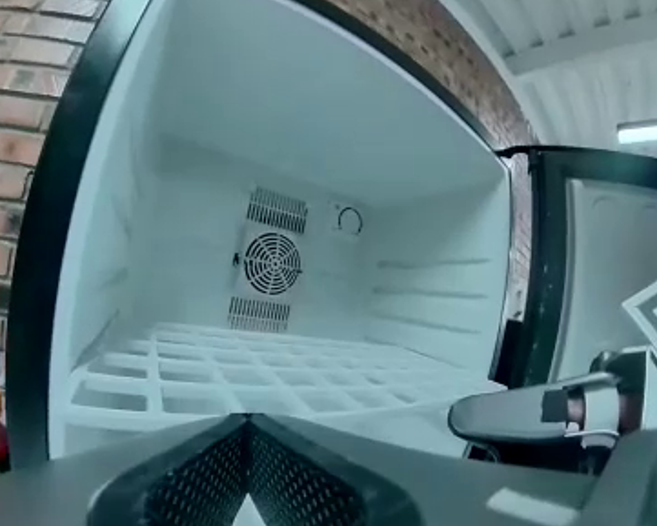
Q1. What's the z-distance of the spot at (x=170, y=141) from the camera?
A: 276mm
B: 472mm
A1. A

Q2. Guess how far the spot at (x=11, y=264) is from the lens.
A: 231mm
B: 119mm
A2. A

Q3. Looking at this photo, what's the depth of the spot at (x=68, y=290)?
A: 75mm
B: 35mm
C: 161mm
A3. A

Q4. Say the depth of the spot at (x=141, y=232).
A: 567mm
B: 841mm
C: 257mm
D: 382mm
A4. C

Q5. Does the spot at (x=364, y=161) sit beyond the 240mm mark from the camera?
A: Yes
B: No
A5. A

Q6. From where this photo was taken, how far away is the spot at (x=181, y=215)?
A: 286mm
B: 142mm
A6. A

Q7. How far back from the lens is the spot at (x=430, y=113)?
A: 242mm
B: 155mm
A7. A

